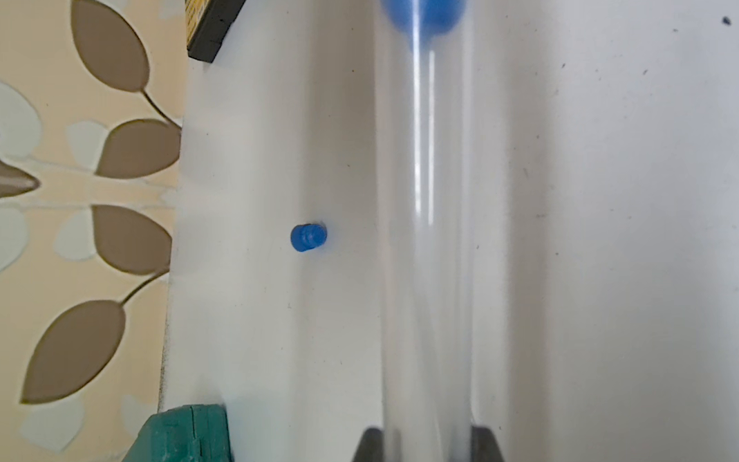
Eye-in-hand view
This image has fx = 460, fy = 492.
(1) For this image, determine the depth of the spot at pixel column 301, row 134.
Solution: ~33.7cm
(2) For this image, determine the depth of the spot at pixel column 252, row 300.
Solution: ~38.1cm
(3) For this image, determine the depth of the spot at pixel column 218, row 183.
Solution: ~47.5cm
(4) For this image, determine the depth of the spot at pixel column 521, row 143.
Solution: ~17.6cm
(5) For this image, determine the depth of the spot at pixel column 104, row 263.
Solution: ~58.3cm
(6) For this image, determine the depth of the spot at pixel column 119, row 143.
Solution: ~59.5cm
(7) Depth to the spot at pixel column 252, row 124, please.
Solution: ~41.2cm
